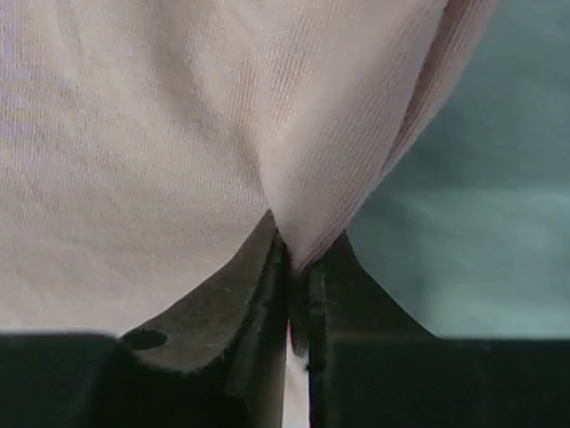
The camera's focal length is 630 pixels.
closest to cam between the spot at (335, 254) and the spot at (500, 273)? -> The spot at (335, 254).
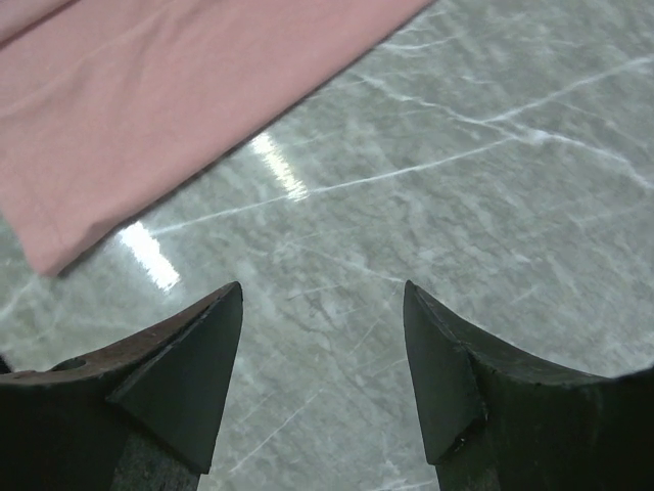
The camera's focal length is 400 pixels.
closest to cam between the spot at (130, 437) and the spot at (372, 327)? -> The spot at (130, 437).
